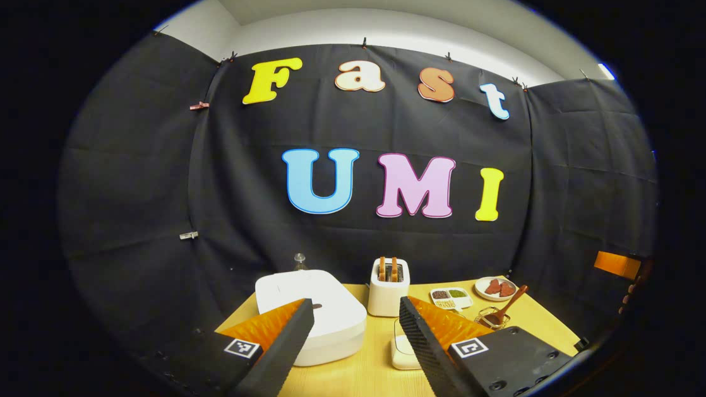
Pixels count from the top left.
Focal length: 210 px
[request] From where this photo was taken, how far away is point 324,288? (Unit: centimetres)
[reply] About 49.5 centimetres.
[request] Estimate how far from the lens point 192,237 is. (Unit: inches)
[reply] It's 28.9 inches away.
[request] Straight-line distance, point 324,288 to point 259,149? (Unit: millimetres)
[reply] Estimated: 739 millimetres.
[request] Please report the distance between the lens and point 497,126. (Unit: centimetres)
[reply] About 82.0 centimetres.
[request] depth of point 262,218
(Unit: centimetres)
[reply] That's 83.7 centimetres.
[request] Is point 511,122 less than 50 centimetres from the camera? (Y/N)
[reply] N
